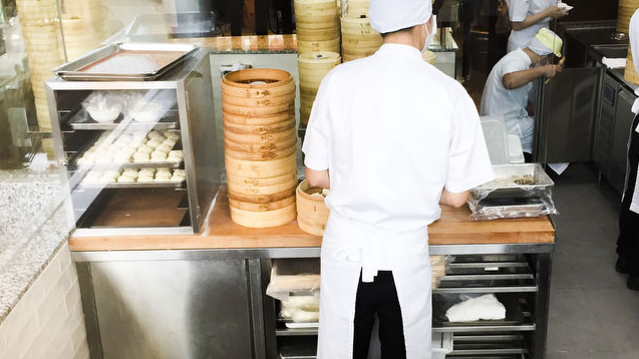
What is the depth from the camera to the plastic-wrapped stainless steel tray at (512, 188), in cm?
273.4
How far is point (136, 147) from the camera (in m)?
2.627
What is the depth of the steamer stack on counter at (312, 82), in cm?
294.7
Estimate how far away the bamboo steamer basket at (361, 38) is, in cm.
303.3
